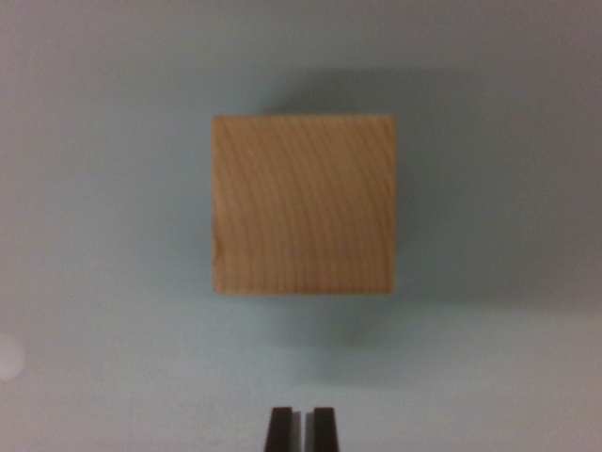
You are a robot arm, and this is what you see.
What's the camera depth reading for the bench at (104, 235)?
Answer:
About 18.2 centimeters
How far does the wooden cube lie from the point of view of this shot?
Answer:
About 13.7 centimeters
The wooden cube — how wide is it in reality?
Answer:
About 4.4 centimeters
